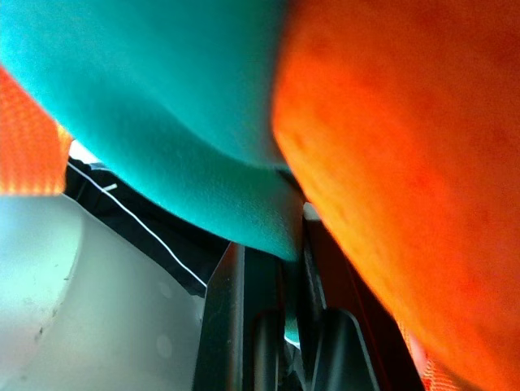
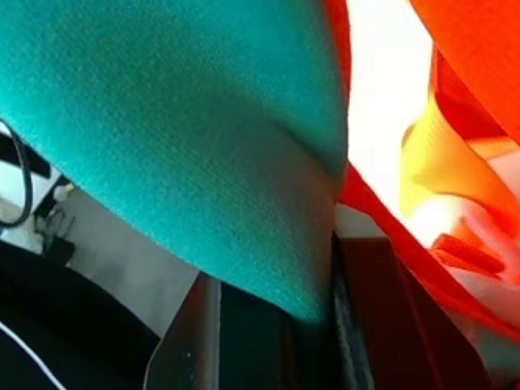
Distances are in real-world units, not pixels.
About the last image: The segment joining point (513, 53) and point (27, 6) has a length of 75 millimetres.
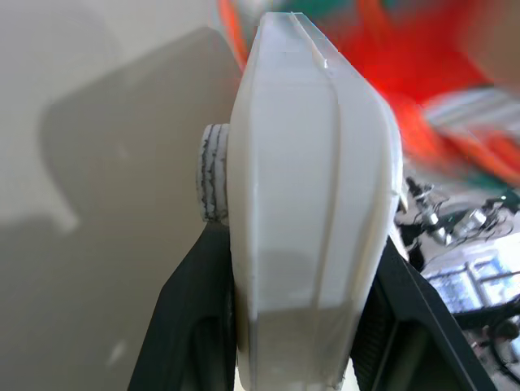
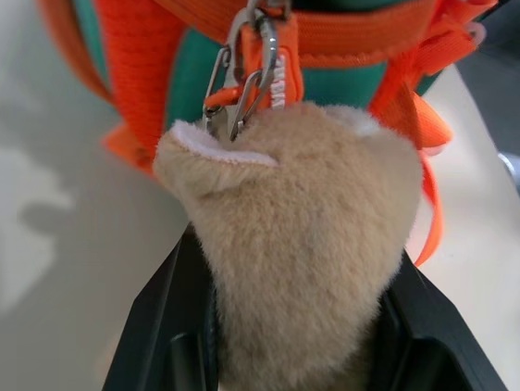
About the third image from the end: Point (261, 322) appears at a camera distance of 64 millimetres.
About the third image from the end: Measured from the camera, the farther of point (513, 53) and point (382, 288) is point (513, 53).
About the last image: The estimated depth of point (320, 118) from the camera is 71 millimetres.
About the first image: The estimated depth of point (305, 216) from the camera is 70 millimetres.
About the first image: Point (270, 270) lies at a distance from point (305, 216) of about 14 millimetres.
